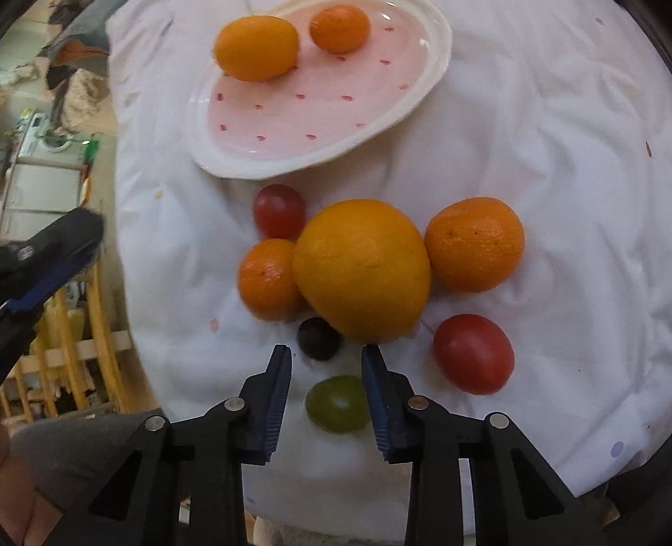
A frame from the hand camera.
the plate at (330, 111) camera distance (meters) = 0.154
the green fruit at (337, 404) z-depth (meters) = 0.114
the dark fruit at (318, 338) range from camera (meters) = 0.133
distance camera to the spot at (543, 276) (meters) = 0.097
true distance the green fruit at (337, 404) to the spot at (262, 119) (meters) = 0.191
